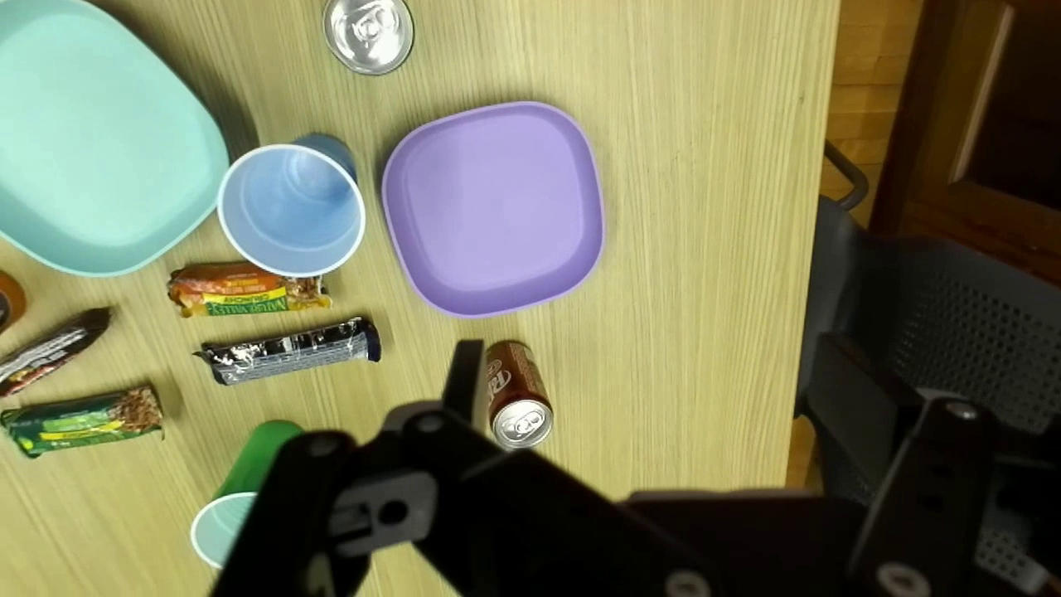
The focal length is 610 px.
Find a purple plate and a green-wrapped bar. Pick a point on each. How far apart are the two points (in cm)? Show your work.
Purple plate: pixel (497, 206), depth ≈ 54.6 cm
Green-wrapped bar: pixel (87, 420), depth ≈ 54.2 cm
Offset across the image ≈ 41.2 cm
Depth offset = 54.6 - 54.2 = 0.4 cm
Straight-line distance = √(offset across the image² + depth offset²) = √(41.2² + 0.4²) = 41.2 cm
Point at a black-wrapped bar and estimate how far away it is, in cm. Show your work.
Pixel: (289, 349)
Opposite edges: (208, 364), (378, 337)
Size in the image = √((378 - 208)² + (364 - 337)²) = 172 px
Real size ≈ 15.3 cm
Distance from the camera = focal length × real size / size in the image = 610 × 15.3 / 172 = 54.3 cm
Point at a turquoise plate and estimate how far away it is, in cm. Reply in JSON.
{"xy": [91, 141], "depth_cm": 46.9}
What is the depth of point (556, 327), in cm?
61.4
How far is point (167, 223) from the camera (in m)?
0.499
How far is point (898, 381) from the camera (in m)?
0.132
